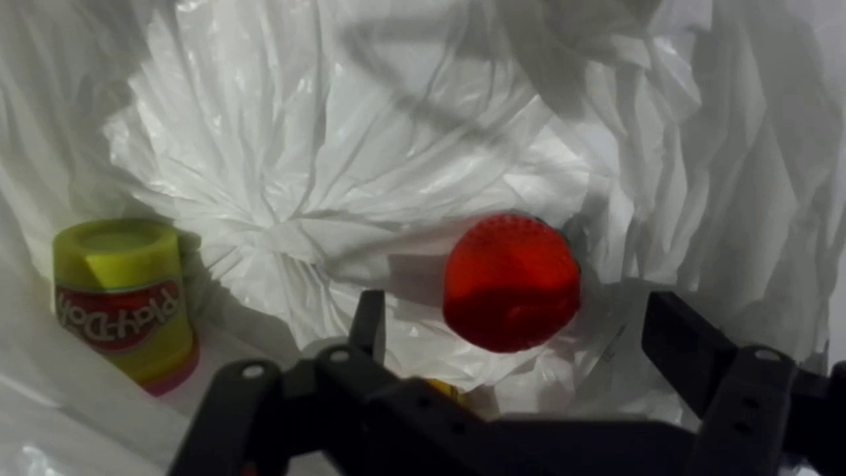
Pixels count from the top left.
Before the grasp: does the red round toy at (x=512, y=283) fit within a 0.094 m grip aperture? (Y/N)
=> Y
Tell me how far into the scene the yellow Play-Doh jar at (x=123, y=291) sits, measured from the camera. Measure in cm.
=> It's roughly 16.3 cm from the lens.
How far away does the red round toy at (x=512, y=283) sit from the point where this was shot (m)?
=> Roughly 0.150 m.
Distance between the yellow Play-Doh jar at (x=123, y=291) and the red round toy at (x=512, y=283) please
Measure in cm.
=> Roughly 12.9 cm.
